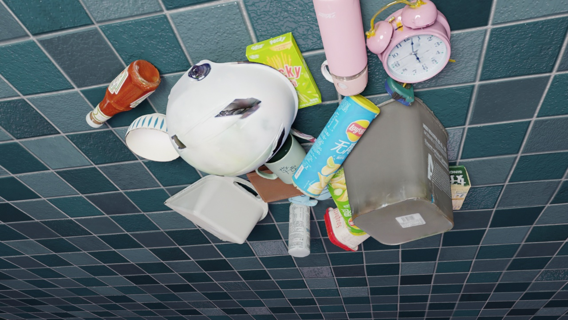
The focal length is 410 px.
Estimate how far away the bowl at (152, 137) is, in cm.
85.2
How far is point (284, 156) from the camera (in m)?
0.83
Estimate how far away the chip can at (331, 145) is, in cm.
78.8
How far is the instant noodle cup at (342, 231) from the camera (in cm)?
111.0
